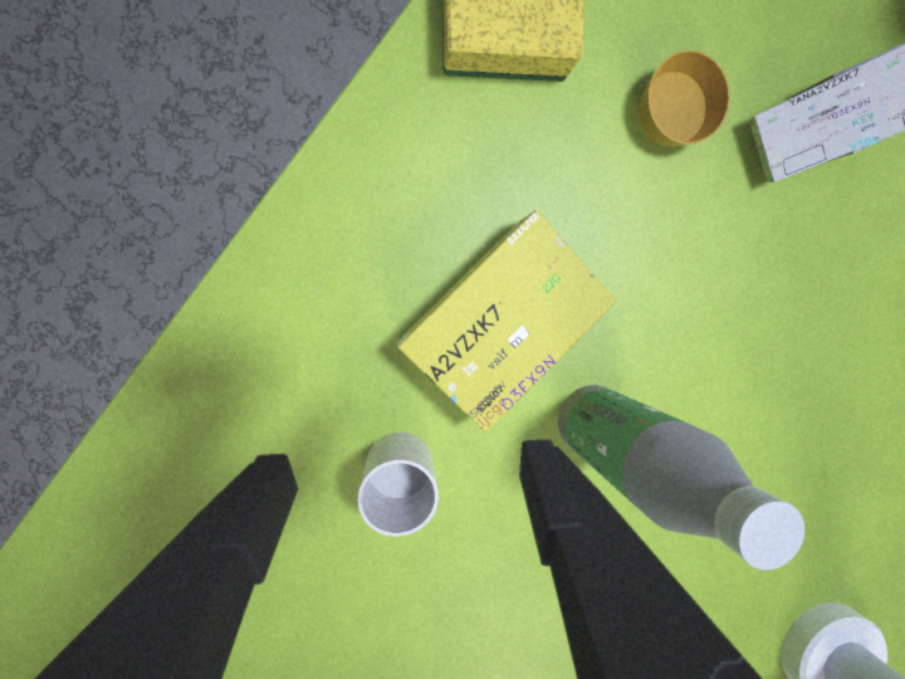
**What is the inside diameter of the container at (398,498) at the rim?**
1.8 inches

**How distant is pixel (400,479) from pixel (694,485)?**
7.5 inches

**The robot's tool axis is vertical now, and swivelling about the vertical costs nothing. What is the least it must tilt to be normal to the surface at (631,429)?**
90°

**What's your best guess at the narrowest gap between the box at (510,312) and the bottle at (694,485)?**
1.7 inches

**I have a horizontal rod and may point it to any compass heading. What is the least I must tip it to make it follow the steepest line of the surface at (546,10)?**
0°

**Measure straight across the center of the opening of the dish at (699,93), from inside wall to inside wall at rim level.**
2.4 inches

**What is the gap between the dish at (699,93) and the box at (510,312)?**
4.4 inches

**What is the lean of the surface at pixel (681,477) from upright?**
27°

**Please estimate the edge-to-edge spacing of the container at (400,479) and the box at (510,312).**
1.7 inches

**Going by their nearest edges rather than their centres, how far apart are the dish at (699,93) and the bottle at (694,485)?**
7.3 inches

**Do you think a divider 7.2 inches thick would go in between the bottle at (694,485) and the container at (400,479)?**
No

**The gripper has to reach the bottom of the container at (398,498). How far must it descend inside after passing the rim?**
1.7 inches

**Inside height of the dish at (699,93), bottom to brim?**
0.6 inches

